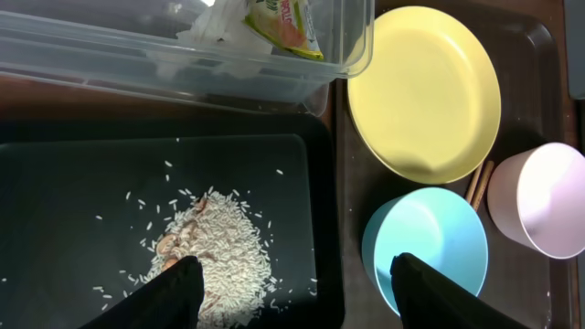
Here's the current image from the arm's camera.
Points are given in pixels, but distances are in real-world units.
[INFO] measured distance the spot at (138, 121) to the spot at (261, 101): 10.4 cm.
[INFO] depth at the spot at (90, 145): 23.5 cm.
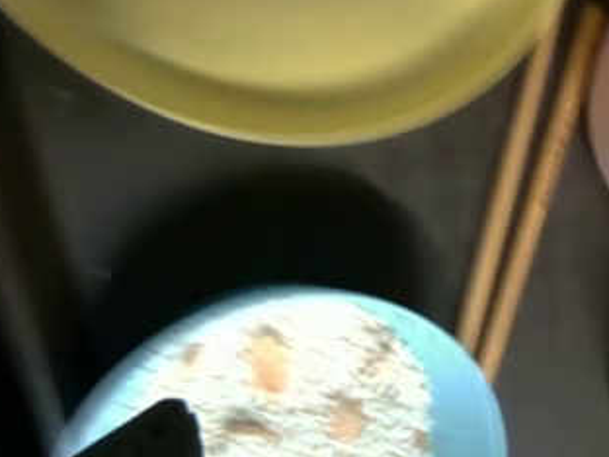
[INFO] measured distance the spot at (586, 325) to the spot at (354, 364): 10.1 cm.
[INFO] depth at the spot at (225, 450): 20.6 cm.
